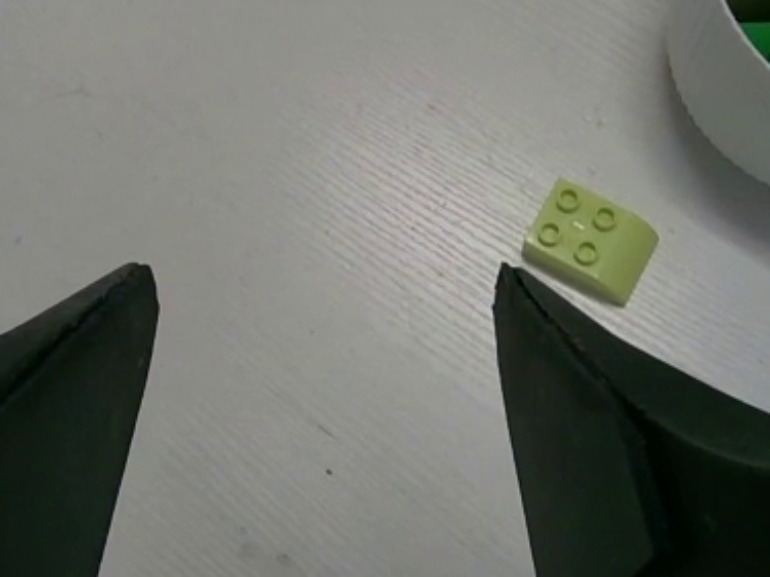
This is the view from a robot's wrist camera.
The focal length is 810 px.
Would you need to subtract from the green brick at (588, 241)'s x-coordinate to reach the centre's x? Yes
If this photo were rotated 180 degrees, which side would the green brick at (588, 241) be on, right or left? Left
